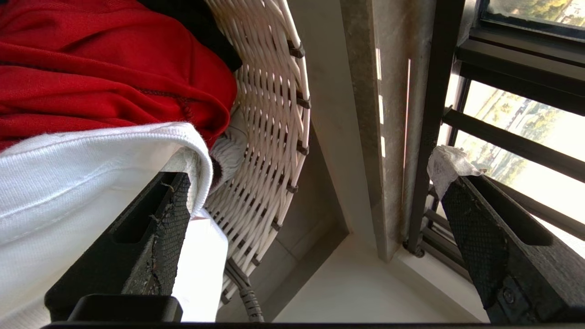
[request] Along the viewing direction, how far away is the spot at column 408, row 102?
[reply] ~468 millimeters.
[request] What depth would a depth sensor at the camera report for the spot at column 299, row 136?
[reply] ~229 millimeters.
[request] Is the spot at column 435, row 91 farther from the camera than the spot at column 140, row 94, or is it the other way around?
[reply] The spot at column 435, row 91.
